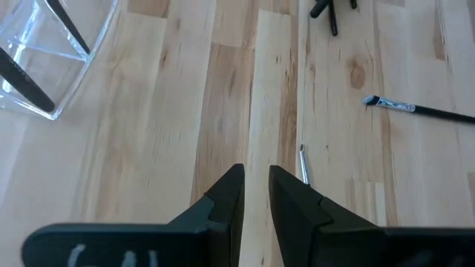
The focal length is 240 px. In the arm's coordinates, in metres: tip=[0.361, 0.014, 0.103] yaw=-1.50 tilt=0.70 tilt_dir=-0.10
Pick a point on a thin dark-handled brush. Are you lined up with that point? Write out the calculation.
Thin dark-handled brush: pixel (372, 100)
Where the gripper would land if lowered vertically: (235, 196)
Offset right in the image ≈ 0.136 m
Offset up in the image ≈ 0.095 m
Image right, in the arm's axes = (cos(yaw), sin(yaw)) = (cos(-1.50), sin(-1.50)) = (0.071, -0.997)
Image up, in the arm's axes = (-sin(yaw), cos(yaw)) = (0.997, 0.071)
Move = offset right × image right + offset up × image up = 0.136 × (0.071, -0.997) + 0.095 × (0.997, 0.071) = (0.104, -0.129) m
New position = tip + move = (0.361, 0.014) + (0.104, -0.129) = (0.465, -0.115) m
Length of the move = √(0.104² + (-0.129)²) = 0.166 m
Lined up (within 0.02 m)? 0.166 ≥ 0.02, so no
